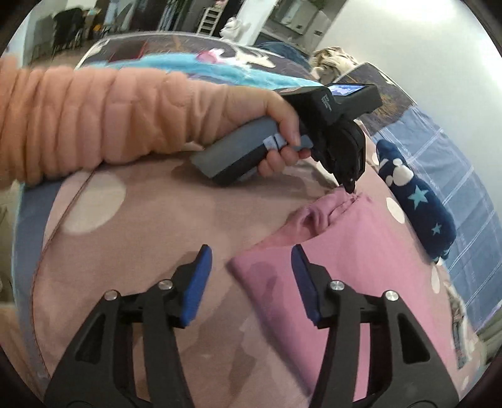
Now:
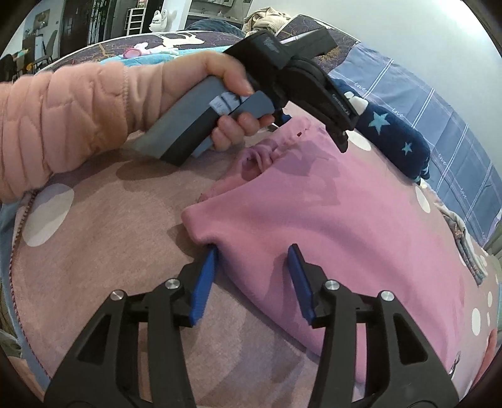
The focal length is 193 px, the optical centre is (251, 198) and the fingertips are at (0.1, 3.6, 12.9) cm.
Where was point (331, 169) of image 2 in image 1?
[366, 238]
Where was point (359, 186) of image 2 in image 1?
[384, 258]
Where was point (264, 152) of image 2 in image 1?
[323, 214]
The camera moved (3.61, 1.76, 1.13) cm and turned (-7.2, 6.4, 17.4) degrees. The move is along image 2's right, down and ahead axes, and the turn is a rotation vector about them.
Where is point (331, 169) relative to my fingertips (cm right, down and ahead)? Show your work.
Same point in image 1: (366, 238)
Lens distortion: too large to triangulate
Depth ≈ 20.3 cm
Right of the camera ≈ 9.0 cm
Down from the camera ≈ -3.3 cm
Offset = (right, down, depth) − fingertips = (9.0, -3.3, 20.3) − (0.1, 3.6, 12.9) = (8.9, -6.9, 7.4) cm
Between the fingers? no
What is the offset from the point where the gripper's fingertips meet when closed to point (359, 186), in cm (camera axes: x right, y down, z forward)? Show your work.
Same point in image 1: (384, 258)
Lens distortion: too large to triangulate
Depth ≈ 20.7 cm
Right of the camera ≈ 13.0 cm
Down from the camera ≈ -1.4 cm
Offset = (right, down, depth) − fingertips = (13.0, -1.4, 20.7) − (0.1, 3.6, 12.9) = (12.9, -5.0, 7.8) cm
Between the fingers? no
